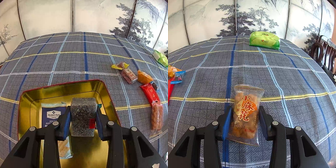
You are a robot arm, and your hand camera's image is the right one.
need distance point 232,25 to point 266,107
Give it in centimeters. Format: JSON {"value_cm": 68.2}
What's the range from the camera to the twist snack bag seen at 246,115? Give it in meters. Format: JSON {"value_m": 0.101}
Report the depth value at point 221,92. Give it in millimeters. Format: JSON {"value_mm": 146}
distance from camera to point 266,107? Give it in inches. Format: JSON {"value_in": 5.2}
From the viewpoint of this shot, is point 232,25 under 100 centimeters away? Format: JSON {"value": true}
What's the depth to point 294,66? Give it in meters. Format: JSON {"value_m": 0.234}
